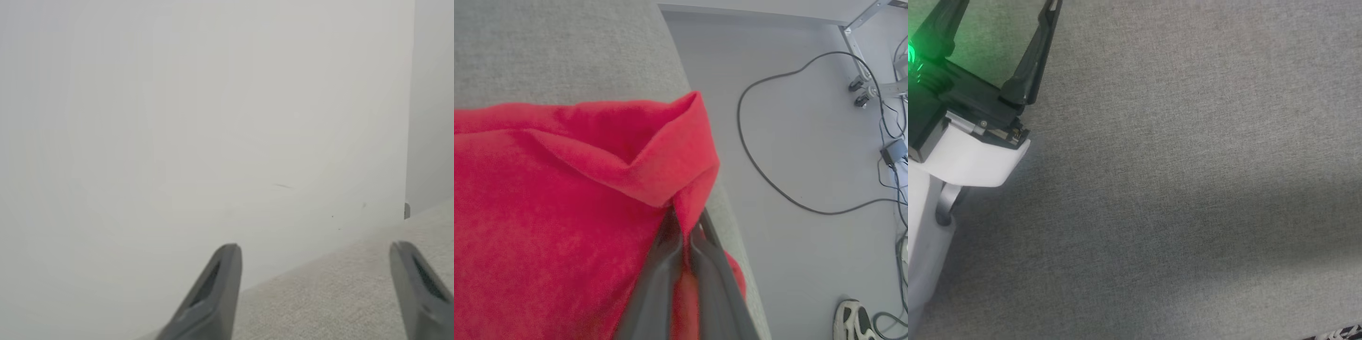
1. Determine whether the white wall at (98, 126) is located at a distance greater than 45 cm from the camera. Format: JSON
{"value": false}
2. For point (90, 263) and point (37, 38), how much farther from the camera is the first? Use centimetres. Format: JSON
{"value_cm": 5.0}
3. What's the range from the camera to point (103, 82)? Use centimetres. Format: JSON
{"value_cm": 35.0}
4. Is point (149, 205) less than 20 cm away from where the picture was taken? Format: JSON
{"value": false}
